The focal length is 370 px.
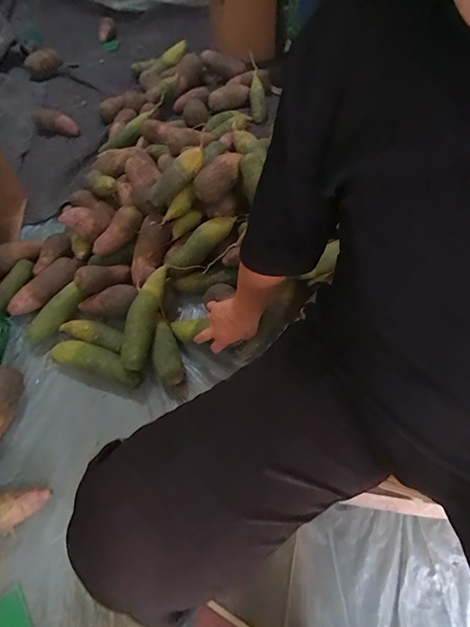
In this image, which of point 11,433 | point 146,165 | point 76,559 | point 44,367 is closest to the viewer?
point 76,559

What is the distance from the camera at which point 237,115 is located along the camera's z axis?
4.220 ft

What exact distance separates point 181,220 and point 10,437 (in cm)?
58.4

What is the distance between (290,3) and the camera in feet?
4.392

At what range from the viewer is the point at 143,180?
921 mm

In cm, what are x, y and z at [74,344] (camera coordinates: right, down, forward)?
(-33.3, 6.5, 77.6)

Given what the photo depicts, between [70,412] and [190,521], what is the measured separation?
53.6 cm

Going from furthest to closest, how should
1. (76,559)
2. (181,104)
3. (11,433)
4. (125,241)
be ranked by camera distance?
(181,104)
(125,241)
(11,433)
(76,559)

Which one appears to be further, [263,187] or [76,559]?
[263,187]

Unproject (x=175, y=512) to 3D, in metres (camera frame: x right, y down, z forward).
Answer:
(-0.047, 0.159, 0.297)

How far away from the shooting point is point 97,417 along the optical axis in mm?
744

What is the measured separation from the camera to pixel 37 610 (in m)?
0.569

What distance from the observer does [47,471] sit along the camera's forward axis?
2.230 ft

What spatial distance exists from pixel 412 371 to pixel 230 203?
0.631 metres

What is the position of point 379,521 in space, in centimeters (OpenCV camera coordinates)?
(24.2, 34.8, 62.4)

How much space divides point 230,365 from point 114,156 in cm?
71.4

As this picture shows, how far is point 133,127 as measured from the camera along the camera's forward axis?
119.9 cm

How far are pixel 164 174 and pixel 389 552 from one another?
0.818 meters

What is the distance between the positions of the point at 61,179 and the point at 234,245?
0.653 metres

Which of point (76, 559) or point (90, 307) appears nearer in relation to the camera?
point (76, 559)

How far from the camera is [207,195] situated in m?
0.842

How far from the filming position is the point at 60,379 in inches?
30.77

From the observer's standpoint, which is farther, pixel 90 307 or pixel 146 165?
pixel 146 165
